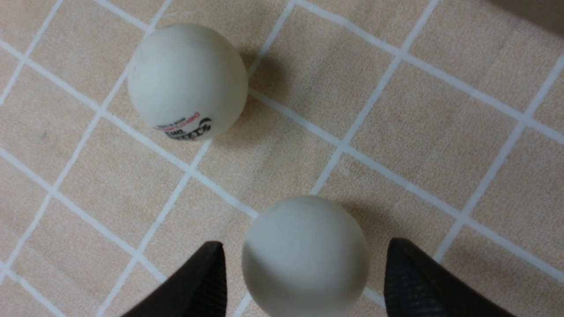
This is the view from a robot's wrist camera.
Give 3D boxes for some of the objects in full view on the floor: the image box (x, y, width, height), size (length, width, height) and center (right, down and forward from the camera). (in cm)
white ball: [127, 24, 121, 116], [3.6, 3.3, 3.8], [-2.8, -2.4, 14.2] cm

